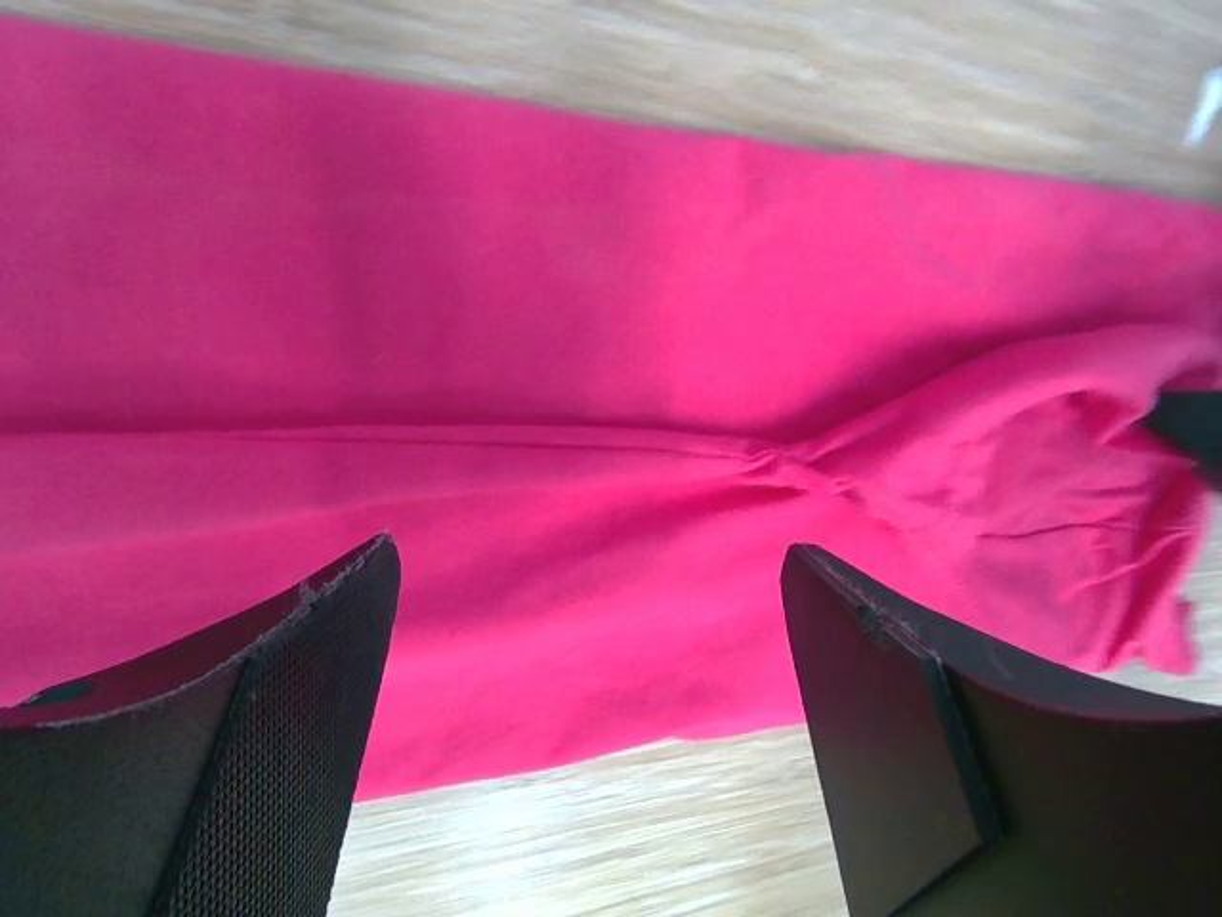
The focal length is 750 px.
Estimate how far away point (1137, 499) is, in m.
0.286
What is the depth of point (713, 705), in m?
0.231
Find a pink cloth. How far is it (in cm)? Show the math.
Pixel: (608, 362)
Opposite edges: (529, 769), (629, 127)
Size in the image = √((629 - 529)² + (769 - 127)²) = 650 px
Physical size ≈ 17.5 cm
Depth = focal length × physical size / size in the image = 750 × 17.5 / 650 = 20.2 cm
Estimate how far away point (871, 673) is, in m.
0.101
